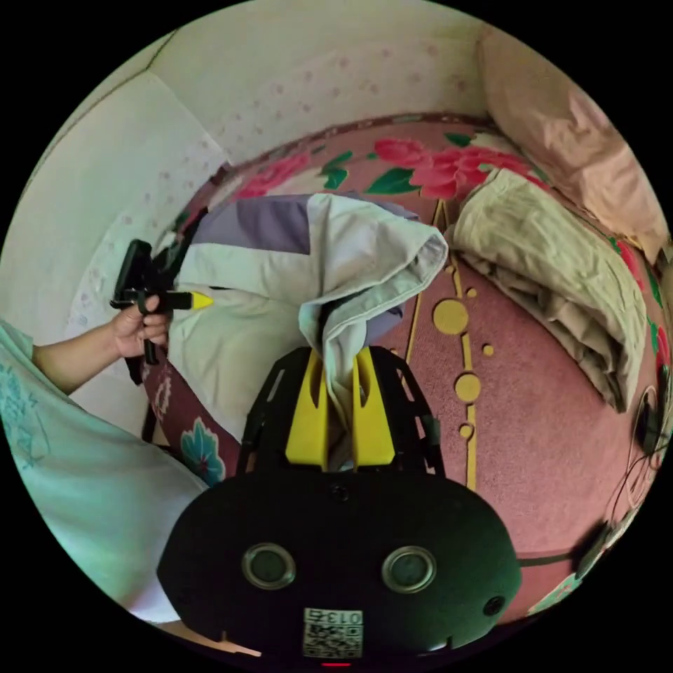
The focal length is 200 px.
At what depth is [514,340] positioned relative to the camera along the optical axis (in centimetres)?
19.8

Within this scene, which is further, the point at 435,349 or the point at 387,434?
the point at 435,349

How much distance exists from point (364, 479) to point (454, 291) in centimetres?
28.8

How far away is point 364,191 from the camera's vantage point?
431 mm

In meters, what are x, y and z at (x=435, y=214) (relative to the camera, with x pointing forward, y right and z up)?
(0.322, 0.199, 0.263)

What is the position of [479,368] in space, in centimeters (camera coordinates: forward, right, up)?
(20.7, 17.8, -3.1)

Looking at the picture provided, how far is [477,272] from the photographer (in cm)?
24.9

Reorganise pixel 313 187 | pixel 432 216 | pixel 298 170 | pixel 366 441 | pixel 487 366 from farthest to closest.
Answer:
pixel 298 170 > pixel 313 187 > pixel 432 216 > pixel 487 366 > pixel 366 441

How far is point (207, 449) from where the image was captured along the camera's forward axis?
31.1 cm

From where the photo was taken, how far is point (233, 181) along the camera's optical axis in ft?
3.871

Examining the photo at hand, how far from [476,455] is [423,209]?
17.65 inches

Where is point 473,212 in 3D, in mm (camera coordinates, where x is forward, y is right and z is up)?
(221, 211, 205)

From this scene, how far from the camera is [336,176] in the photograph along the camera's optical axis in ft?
1.715

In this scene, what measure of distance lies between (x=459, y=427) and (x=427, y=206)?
1.387 feet

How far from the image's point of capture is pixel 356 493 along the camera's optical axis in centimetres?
4.5

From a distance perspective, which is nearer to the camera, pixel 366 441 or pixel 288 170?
pixel 366 441

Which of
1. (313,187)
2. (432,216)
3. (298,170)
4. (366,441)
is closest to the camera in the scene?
(366,441)

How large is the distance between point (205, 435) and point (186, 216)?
2.144m

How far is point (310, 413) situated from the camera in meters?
0.074

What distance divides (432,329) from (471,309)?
0.217 ft

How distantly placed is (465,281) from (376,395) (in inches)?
10.74

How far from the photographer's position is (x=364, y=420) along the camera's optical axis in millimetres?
71
